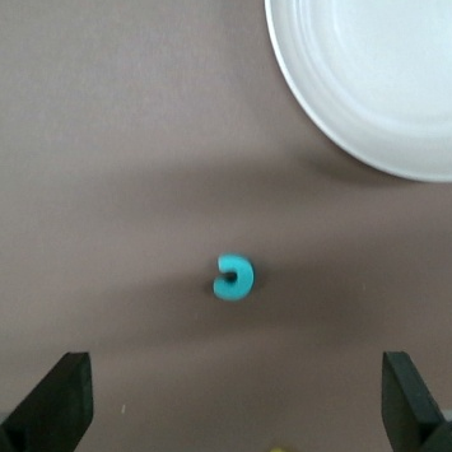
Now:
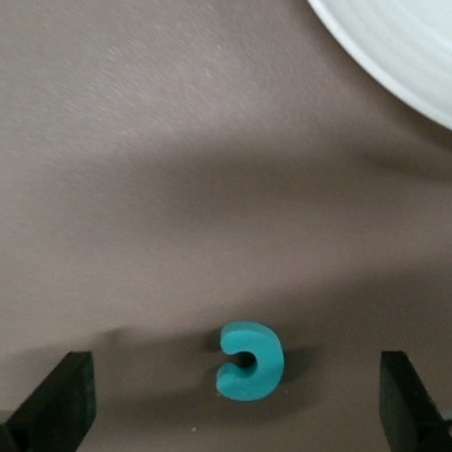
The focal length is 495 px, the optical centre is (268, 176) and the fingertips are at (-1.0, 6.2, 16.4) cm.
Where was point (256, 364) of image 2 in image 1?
[237, 279]
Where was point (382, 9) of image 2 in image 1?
[327, 84]
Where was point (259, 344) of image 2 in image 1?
[239, 268]
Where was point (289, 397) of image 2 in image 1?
[255, 301]
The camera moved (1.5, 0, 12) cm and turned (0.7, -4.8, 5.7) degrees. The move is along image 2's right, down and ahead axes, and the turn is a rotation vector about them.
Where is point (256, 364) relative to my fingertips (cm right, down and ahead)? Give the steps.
Same point in image 1: (237, 279)
Lens distortion: small
With the camera's turn undone = (237, 279) rotated by (-0.7, 4.8, -5.7) degrees = (289, 286)
Shift in y = 286 - 364 = -78 px
Pixels from centre = 286 - 176 = 110 px
Depth = (focal length * move down - pixels from centre * move ahead) / shift = (495 * 0 - 110 * 12) / (-78) = (0 - 1320) / (-78) = -1320 / (-78) = 16.9 cm
Right of the camera = (x - centre x) * depth / focal length = (256 - 268) * 16.9 / 495 = -0.4 cm
Down from the camera = (y - centre y) * depth / focal length = (364 - 176) * 16.9 / 495 = 6.4 cm
Offset = (right, down, depth) - fingertips = (-0.4, 6.4, 16.9) - (-1.0, 6.2, 16.4) = (0.6, 0.2, 0.5) cm
Between the fingers? yes
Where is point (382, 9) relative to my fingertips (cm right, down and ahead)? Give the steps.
Same point in image 1: (327, 84)
Lens distortion: small
With the camera's turn undone = (327, 84) rotated by (-0.7, 4.8, -5.7) degrees = (360, 82)
Shift in y = 82 - 9 = 73 px
Pixels from centre = 82 - 176 = -94 px
Depth = (focal length * move down - pixels from centre * move ahead) / shift = (495 * 0 - (-94) * 12) / 73 = (0 - (-1128)) / 73 = 1128 / 73 = 15.5 cm
Right of the camera = (x - centre x) * depth / focal length = (382 - 268) * 15.5 / 495 = 3.6 cm
Down from the camera = (y - centre y) * depth / focal length = (9 - 176) * 15.5 / 495 = -5.2 cm
Offset = (right, down, depth) - fingertips = (3.6, -5.2, 15.5) - (-1.0, 6.2, 16.4) = (4.6, -11.4, -0.9) cm
Between the fingers? no
